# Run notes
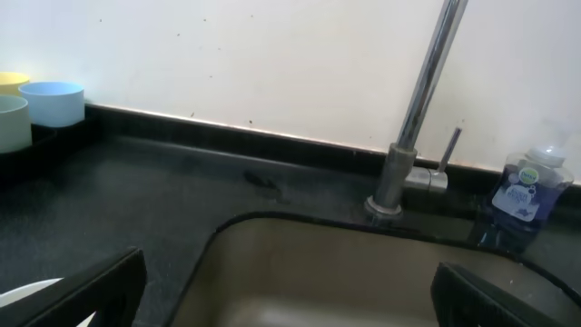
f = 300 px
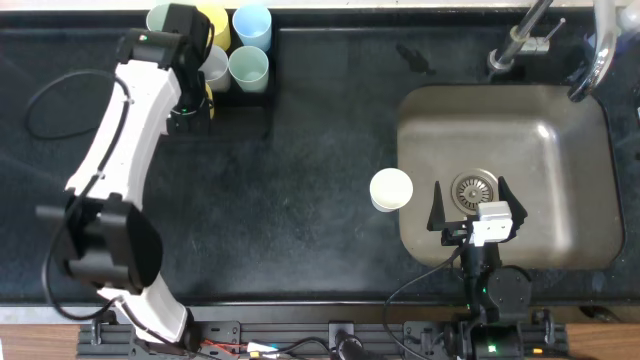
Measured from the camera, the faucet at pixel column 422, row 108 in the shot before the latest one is 366 millimetres away.
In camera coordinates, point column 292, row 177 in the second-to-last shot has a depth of 470 millimetres.
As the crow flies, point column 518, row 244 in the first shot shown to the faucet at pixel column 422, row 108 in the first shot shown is 233 millimetres.
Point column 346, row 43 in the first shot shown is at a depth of 432 millimetres.
